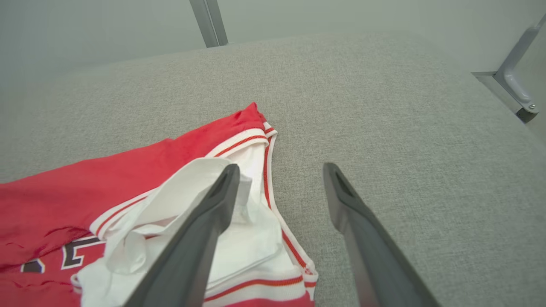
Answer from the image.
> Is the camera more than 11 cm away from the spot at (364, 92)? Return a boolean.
true
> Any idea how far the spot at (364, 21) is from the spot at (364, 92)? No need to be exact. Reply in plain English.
My estimate is 47 cm.
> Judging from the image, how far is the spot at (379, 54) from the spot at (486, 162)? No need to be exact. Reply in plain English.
I get 19 cm.
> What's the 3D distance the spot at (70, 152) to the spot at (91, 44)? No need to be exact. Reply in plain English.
58 cm
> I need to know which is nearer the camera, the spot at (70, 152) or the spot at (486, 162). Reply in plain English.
The spot at (486, 162) is closest.
